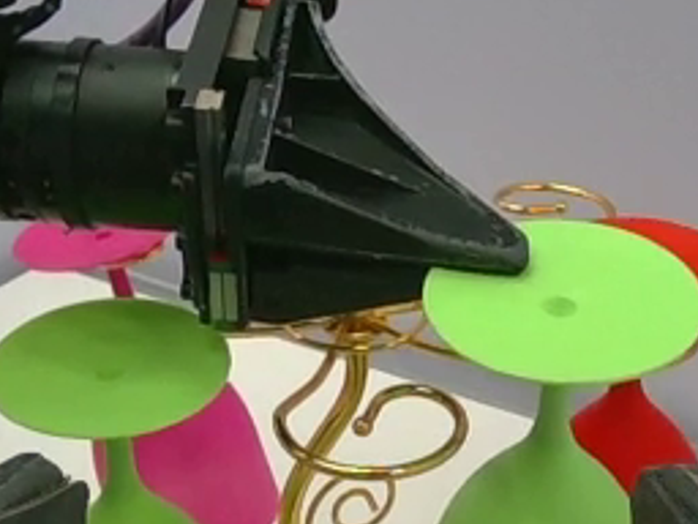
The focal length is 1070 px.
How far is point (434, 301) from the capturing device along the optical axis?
0.285 meters

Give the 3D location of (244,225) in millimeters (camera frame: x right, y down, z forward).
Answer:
(-28, -10, 294)

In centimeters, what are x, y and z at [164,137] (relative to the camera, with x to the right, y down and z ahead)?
(-5.2, -3.5, 31.0)

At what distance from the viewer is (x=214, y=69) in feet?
0.989

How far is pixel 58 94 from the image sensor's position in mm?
311

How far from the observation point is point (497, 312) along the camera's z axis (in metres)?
0.280

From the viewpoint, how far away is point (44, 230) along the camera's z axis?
463mm

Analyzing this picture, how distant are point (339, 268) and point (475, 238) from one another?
0.130ft

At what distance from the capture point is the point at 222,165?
11.36 inches

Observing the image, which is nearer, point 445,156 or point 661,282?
point 661,282

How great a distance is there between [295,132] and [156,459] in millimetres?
207

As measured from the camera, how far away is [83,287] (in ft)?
3.604

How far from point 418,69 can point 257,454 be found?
431 mm

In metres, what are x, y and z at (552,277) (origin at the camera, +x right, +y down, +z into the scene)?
(0.056, 0.004, 0.293)

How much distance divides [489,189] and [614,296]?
0.586m

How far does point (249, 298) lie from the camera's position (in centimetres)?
31.4

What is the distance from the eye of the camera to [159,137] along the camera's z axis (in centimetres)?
31.0

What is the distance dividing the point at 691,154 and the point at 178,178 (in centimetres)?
54.2

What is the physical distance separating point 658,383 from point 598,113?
22.6cm
